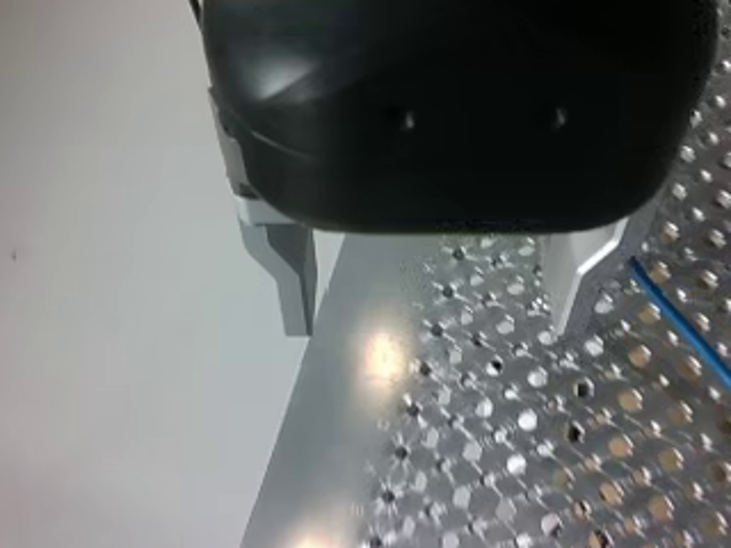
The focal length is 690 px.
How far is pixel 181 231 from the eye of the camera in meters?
1.211

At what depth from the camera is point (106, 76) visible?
1.374m

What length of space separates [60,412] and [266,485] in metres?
0.965

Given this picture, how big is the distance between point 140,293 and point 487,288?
3.176 ft

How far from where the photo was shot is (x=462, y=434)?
1.023 ft

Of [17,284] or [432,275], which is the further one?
[17,284]

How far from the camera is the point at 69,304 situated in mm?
1222

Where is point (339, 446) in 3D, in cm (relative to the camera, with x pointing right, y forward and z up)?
(-1.2, 32.4, -8.1)

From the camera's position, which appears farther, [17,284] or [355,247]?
[17,284]

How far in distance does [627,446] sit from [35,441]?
3.648 feet

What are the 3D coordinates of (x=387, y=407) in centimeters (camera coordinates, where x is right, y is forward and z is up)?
(1.0, 32.5, -6.3)

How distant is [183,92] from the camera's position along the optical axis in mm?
1313

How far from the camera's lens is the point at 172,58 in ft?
4.432

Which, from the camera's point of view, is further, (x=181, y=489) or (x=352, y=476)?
(x=181, y=489)

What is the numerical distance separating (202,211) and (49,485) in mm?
514

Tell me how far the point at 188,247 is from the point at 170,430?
0.308m

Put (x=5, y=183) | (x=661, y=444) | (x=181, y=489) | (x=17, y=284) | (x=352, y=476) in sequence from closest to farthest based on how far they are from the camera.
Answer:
(x=661, y=444) → (x=352, y=476) → (x=181, y=489) → (x=17, y=284) → (x=5, y=183)

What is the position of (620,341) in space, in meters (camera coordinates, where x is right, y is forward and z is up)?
(0.114, 0.308, -0.030)

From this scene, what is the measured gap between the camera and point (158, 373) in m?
1.139

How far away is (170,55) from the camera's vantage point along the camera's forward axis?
135.4 cm

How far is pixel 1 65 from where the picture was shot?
146.0 cm

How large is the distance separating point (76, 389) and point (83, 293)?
168 mm

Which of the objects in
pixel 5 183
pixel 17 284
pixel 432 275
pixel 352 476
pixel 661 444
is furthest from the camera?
pixel 5 183
